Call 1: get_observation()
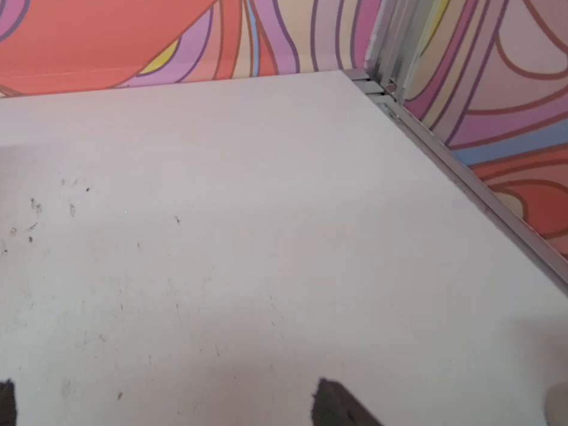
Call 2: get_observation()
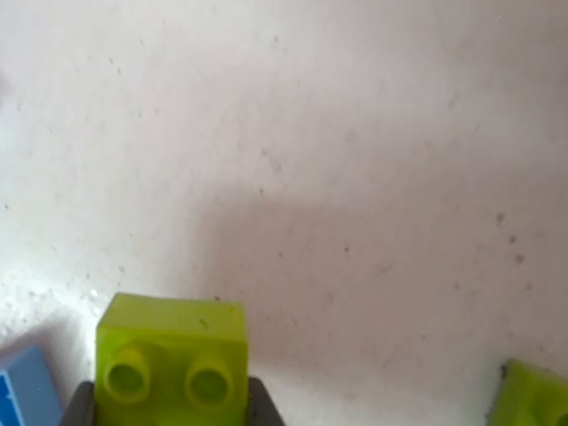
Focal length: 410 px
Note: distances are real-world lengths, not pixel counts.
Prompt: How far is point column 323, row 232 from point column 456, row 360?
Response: 4.9 cm

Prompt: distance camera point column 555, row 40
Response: 13.3 cm

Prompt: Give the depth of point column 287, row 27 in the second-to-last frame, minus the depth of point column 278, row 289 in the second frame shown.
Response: 31.0 cm

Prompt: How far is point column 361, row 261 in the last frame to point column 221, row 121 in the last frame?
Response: 5.8 cm

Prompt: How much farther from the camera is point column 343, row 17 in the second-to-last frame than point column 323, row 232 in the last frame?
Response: 32.7 cm

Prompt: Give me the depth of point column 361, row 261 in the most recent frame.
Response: 13.5 cm

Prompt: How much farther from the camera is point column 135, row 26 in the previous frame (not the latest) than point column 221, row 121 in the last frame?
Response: 25.4 cm

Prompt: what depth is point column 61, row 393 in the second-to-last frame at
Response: 17.6 cm

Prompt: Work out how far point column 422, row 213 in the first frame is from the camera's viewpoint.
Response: 31.5 cm

